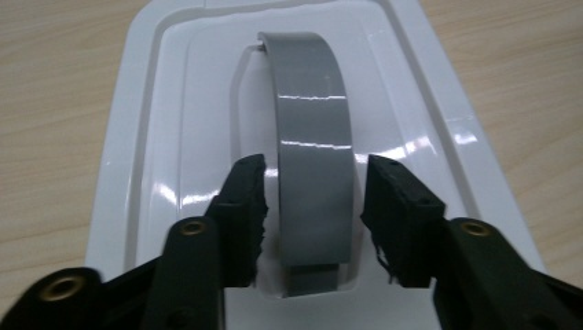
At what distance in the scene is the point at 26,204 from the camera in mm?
140

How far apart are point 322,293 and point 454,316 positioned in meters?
0.056

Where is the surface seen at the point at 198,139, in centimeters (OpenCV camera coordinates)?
(-4.2, -1.2, 13.8)

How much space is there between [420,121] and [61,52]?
0.213 m

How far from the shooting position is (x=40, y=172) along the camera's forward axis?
147 millimetres

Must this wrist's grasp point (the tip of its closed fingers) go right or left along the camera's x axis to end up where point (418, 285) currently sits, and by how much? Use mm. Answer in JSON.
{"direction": "right", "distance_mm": 22}

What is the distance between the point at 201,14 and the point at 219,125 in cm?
8.4

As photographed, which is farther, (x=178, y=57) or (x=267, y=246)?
(x=178, y=57)

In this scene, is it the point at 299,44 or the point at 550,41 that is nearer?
the point at 299,44

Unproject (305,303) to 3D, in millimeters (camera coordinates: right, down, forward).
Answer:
(6, 52, 110)

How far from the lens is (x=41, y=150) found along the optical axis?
0.501 ft

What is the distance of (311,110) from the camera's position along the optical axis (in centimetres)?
9.9

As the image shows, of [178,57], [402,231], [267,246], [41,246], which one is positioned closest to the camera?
[402,231]

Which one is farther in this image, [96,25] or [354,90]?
[96,25]

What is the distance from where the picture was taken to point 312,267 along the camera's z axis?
10.4 centimetres

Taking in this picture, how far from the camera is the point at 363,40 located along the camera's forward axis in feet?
0.536

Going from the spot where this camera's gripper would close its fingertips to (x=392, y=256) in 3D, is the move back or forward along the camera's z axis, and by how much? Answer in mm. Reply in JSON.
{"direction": "back", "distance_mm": 33}

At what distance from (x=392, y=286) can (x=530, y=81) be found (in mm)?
133

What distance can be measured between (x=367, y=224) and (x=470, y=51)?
0.435ft

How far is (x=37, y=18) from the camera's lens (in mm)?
197

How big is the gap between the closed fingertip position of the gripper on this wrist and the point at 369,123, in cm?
4.7

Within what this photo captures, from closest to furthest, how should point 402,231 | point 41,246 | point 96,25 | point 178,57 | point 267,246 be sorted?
1. point 402,231
2. point 267,246
3. point 41,246
4. point 178,57
5. point 96,25

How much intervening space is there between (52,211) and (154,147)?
0.057 m

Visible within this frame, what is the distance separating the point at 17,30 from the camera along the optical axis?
7.61 inches

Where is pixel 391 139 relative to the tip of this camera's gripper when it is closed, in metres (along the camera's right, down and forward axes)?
(0.036, -0.018, 0.025)

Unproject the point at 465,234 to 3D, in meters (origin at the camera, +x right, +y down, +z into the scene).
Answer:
(0.039, 0.015, 0.065)

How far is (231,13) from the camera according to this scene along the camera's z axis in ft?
0.590
